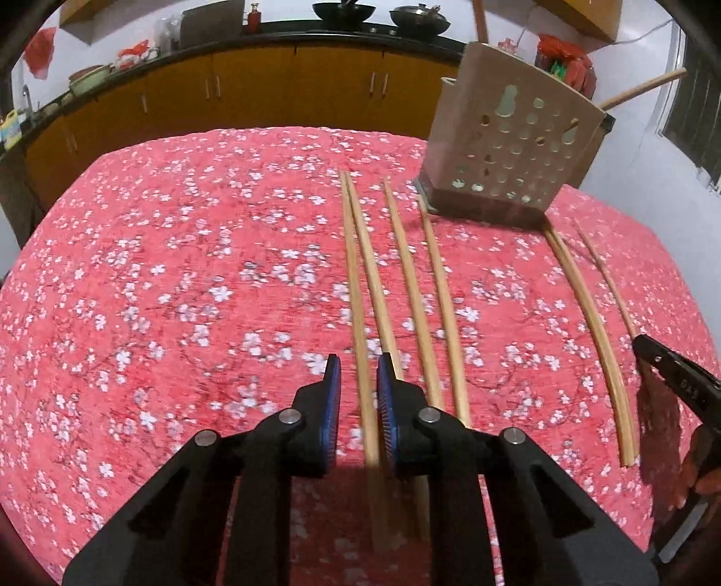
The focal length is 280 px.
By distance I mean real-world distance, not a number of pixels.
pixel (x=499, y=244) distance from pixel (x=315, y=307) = 15.7 cm.
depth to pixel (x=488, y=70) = 11.5 cm.
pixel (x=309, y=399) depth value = 8.3 cm.
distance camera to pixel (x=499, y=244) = 20.5 cm.
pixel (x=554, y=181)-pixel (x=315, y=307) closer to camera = Pixel (x=315, y=307).
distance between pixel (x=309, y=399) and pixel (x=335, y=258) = 10.5 cm.
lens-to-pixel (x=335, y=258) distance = 17.2 cm.
